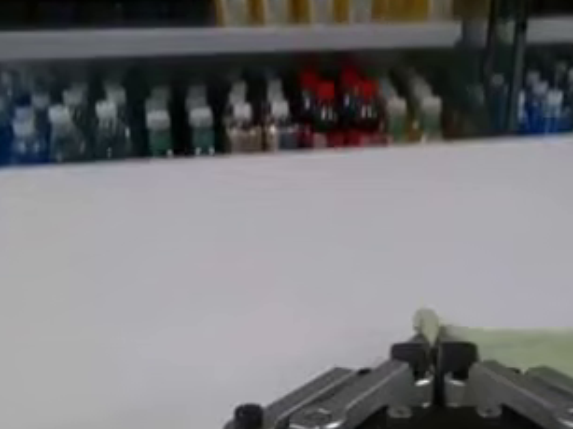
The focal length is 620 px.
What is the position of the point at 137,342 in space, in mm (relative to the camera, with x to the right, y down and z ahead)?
(-59, 52, 267)

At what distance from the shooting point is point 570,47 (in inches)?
52.95

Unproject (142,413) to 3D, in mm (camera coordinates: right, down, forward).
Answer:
(-50, 71, 235)

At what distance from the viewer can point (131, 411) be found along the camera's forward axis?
236 mm

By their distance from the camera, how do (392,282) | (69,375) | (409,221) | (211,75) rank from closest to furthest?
1. (69,375)
2. (392,282)
3. (409,221)
4. (211,75)

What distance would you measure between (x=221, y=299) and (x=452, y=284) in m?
0.108

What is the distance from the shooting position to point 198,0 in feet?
3.460

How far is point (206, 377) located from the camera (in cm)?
24.8

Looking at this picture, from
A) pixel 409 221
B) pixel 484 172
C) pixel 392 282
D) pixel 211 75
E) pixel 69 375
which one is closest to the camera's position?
pixel 69 375

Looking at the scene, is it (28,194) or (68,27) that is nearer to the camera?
(28,194)

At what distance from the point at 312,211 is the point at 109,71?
1027 mm

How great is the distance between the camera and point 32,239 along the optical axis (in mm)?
337

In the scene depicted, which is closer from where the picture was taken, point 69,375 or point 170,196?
point 69,375

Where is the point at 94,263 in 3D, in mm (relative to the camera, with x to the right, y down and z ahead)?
(-90, 24, 318)

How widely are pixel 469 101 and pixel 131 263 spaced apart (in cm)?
93.1

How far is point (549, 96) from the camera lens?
1.179 meters

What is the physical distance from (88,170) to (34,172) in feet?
0.101

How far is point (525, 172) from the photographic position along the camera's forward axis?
0.386 metres

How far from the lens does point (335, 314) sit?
0.900 ft

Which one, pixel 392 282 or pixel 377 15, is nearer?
pixel 392 282

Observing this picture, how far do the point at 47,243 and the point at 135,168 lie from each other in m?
0.089

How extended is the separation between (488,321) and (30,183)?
27.4 cm

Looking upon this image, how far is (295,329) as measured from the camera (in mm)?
268
